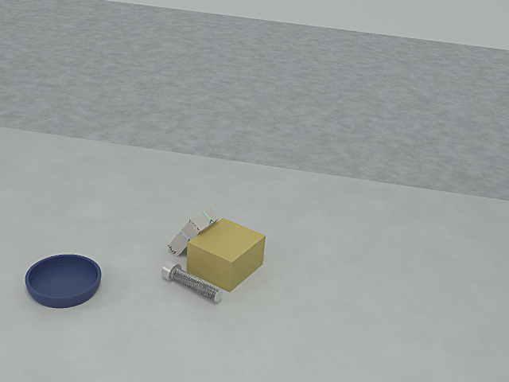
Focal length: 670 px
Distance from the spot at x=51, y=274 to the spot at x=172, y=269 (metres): 0.156
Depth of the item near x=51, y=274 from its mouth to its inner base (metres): 0.014
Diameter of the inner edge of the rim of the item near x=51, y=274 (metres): 0.085
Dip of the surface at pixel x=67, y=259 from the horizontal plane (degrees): 80
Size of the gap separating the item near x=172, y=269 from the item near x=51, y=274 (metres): 0.077
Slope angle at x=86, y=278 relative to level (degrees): 0
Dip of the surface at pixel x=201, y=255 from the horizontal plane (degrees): 90
